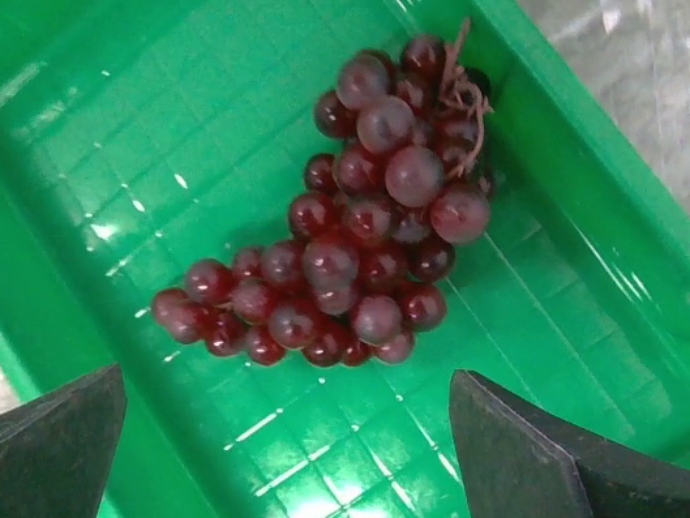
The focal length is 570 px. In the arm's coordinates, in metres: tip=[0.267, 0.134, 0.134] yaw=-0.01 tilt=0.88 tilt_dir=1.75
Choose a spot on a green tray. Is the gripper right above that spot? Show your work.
Green tray: at (85, 131)
Going straight down, the gripper lands at: (343, 354)
Error right in the image ≈ -0.140 m
Error up in the image ≈ 0.112 m
Image right, in the arm's axes = (cos(yaw), sin(yaw)) = (cos(-0.01), sin(-0.01)) = (1.000, -0.010)
Image up, in the arm's axes = (-sin(yaw), cos(yaw)) = (0.010, 1.000)
Move = error right · image right + error up · image up = -0.140 · (1.000, -0.010) + 0.112 · (0.010, 1.000) = (-0.139, 0.113) m
Target = tip + move = (0.267, 0.134) + (-0.139, 0.113) = (0.128, 0.247) m
Length of the move = √((-0.139)² + 0.113²) = 0.179 m
Lined up (within 0.02 m)? 0.179 ≥ 0.02, so no
